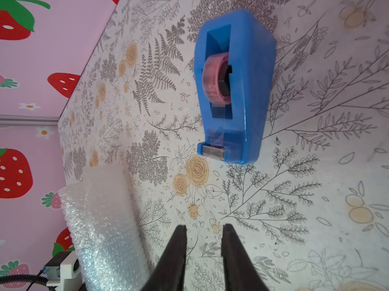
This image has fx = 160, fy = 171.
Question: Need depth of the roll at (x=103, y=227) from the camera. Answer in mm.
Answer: 292 millimeters

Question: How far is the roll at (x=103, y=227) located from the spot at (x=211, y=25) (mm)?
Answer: 323 millimeters

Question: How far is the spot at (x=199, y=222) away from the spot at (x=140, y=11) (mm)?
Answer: 333 millimeters

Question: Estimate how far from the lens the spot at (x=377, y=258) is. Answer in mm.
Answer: 110 millimeters

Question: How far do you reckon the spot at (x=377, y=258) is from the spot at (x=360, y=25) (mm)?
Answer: 155 millimeters

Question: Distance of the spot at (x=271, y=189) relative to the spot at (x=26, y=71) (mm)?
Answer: 700 millimeters

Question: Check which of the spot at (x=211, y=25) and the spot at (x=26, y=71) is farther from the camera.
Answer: The spot at (x=26, y=71)

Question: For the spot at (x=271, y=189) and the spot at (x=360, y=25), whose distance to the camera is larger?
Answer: The spot at (x=271, y=189)

